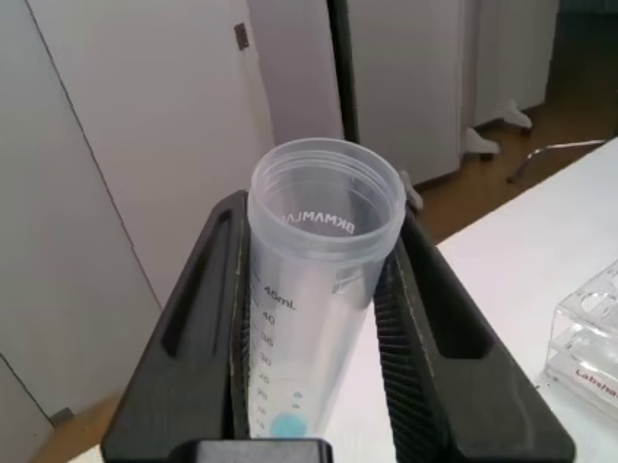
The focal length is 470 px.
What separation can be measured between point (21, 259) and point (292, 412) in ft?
3.686

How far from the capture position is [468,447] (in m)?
0.066

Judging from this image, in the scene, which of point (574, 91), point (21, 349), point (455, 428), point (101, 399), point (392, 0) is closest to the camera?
point (455, 428)

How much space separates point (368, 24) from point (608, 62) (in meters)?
1.817

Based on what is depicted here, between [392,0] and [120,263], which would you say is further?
[392,0]

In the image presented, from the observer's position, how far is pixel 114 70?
2.993ft

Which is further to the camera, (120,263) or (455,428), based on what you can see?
(120,263)

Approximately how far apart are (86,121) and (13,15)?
0.240 meters

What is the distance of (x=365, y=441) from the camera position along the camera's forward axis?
1.200 ft

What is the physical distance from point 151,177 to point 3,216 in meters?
0.337

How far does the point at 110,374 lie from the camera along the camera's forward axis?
51.47 inches

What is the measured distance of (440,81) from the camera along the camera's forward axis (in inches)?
66.79

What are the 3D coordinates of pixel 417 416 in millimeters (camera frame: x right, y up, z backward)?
(18, -31, -81)

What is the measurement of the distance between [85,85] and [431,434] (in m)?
1.047

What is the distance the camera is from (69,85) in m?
0.943

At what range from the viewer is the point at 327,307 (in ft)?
0.354

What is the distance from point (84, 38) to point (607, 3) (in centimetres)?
292.2

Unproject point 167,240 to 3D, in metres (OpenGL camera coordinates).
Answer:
(-0.355, -0.022, -1.150)

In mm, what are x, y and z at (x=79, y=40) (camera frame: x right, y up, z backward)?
(-454, 379, -886)

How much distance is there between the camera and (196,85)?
2.974ft

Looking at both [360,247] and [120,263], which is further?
[120,263]

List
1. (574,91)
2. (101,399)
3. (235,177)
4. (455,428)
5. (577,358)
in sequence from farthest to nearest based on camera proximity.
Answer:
(574,91) → (101,399) → (235,177) → (577,358) → (455,428)

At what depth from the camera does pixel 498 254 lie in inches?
20.54
